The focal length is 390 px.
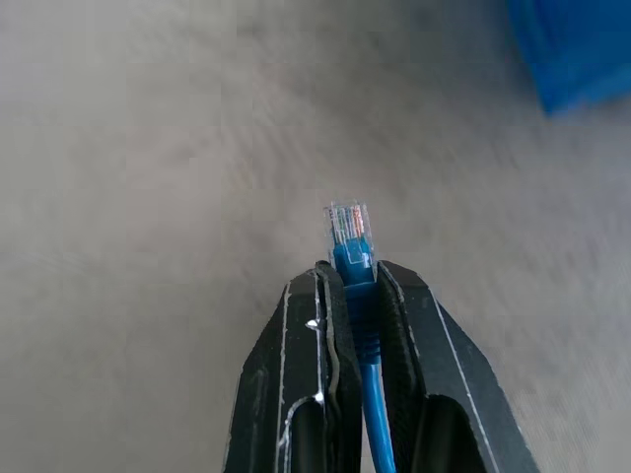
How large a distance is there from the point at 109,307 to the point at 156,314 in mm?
16

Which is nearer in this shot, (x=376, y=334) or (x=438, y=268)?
(x=376, y=334)

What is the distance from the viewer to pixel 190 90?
0.14 m

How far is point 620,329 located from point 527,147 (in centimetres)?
6.3

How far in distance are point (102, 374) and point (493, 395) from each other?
114mm

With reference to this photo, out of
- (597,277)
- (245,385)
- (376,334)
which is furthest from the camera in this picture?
(597,277)

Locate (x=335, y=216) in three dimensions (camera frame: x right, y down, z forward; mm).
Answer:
(7, -5, 103)

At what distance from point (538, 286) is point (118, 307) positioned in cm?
13.4

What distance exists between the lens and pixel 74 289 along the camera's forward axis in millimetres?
130

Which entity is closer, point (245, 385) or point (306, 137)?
point (245, 385)

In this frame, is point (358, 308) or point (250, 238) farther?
point (250, 238)

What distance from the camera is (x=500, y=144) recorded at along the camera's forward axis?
0.13 m

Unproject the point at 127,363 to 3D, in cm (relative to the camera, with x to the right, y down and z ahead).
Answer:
(-5.7, 4.0, 12.1)

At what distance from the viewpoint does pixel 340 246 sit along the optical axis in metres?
0.10

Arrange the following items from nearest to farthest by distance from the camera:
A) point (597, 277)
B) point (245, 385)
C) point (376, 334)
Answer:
point (245, 385), point (376, 334), point (597, 277)

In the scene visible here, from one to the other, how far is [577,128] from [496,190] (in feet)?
0.12

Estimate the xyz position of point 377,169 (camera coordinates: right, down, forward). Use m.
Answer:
(0.023, -0.022, 0.132)

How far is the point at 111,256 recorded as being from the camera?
0.13m

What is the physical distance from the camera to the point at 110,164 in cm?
13.9

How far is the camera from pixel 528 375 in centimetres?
11.3

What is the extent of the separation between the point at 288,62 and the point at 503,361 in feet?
0.41

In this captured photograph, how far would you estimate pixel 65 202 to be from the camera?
13.8cm

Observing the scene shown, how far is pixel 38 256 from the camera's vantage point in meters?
0.14
